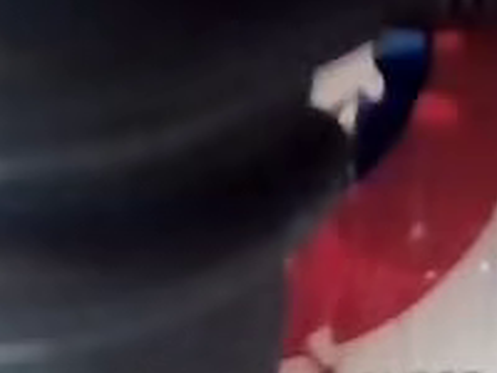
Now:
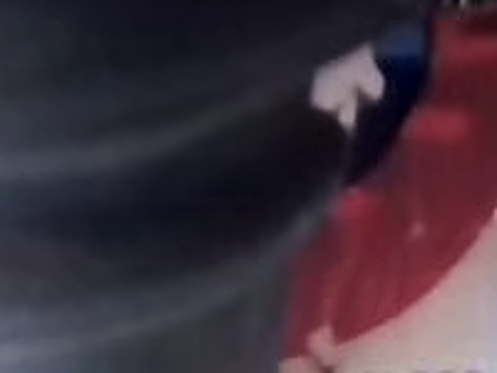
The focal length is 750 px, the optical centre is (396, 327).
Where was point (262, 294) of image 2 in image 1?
on the gripper
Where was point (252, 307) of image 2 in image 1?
on the gripper
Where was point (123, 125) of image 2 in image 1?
on the gripper
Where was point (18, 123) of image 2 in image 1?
on the gripper
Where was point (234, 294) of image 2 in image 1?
on the gripper
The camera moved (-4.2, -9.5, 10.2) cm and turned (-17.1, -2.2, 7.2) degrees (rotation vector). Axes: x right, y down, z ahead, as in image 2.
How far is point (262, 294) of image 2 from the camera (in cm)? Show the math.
Same point in image 1: it moves with the camera, so can't triangulate
Depth by eye ≈ 8.9 cm
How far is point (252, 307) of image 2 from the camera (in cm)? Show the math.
Same point in image 1: it moves with the camera, so can't triangulate
Depth by eye ≈ 8.9 cm
